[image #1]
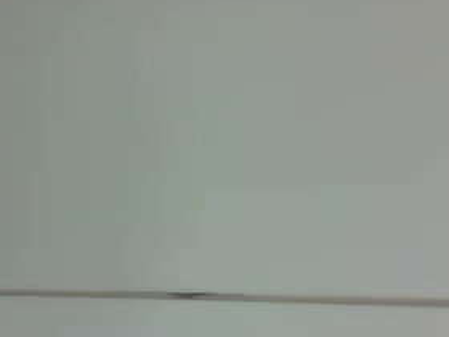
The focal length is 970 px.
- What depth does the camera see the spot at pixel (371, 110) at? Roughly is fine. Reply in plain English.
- Its depth is about 420 millimetres.
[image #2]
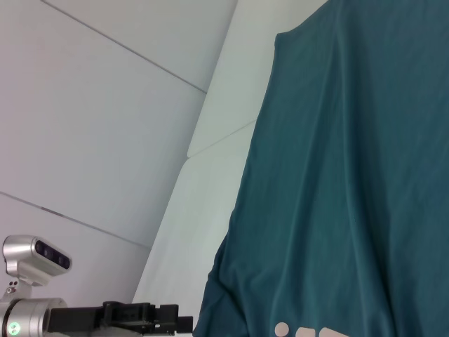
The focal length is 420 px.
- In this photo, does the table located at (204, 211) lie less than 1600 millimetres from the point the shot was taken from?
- Yes
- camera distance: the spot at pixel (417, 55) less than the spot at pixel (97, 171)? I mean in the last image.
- Yes
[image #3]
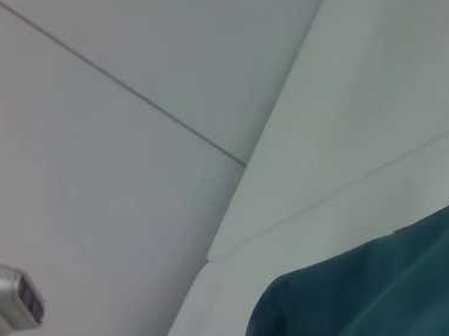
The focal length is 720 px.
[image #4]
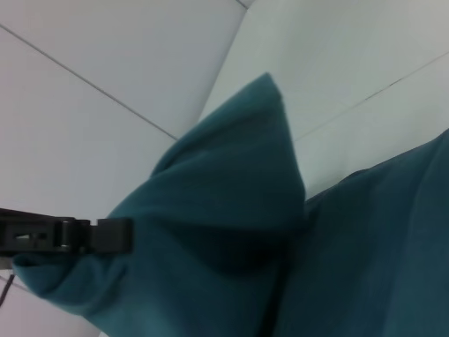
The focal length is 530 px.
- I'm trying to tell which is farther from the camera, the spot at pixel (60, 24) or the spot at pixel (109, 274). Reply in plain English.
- I'd go with the spot at pixel (60, 24).
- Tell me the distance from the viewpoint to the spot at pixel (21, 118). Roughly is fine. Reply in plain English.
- Estimated at 1004 millimetres.
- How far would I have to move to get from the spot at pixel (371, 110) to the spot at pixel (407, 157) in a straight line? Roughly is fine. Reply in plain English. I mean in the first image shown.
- 33 millimetres
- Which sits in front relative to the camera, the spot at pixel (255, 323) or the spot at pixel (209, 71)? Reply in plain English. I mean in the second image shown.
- That's the spot at pixel (255, 323).
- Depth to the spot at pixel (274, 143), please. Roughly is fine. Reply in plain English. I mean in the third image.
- Close to 1091 millimetres.
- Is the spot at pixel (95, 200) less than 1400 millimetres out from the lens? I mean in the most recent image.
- Yes
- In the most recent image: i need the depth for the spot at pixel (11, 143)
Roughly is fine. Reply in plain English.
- That's 988 millimetres.
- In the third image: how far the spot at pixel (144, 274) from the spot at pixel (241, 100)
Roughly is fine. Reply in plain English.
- Roughly 331 millimetres.
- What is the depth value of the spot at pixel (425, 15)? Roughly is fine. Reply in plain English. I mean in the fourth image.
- Depth: 551 millimetres.
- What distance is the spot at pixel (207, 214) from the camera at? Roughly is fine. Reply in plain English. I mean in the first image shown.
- Roughly 396 millimetres from the viewpoint.
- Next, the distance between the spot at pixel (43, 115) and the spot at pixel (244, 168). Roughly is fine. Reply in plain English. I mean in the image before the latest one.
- It comes to 326 millimetres.
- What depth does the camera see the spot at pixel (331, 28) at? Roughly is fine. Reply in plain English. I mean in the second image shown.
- Around 575 millimetres.
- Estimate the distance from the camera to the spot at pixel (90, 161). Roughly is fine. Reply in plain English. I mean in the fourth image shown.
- The depth is 1053 millimetres.
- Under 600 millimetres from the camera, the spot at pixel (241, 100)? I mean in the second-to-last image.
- No
